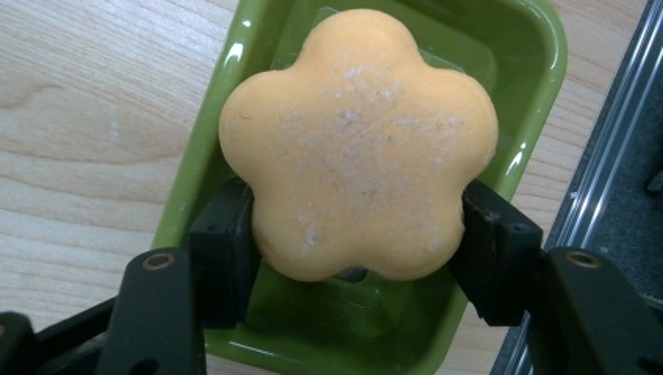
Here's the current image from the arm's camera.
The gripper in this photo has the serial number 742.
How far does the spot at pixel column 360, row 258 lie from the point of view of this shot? Around 78 mm
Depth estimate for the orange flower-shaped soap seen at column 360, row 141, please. Around 72 mm
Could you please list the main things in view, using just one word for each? Soap, dish, gripper, table
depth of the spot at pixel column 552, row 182 Around 141 mm
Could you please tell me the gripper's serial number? 742
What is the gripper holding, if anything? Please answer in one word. Soap
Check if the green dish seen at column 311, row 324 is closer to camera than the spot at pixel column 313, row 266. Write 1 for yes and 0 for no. 0
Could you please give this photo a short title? Flower-shaped soap over green dish
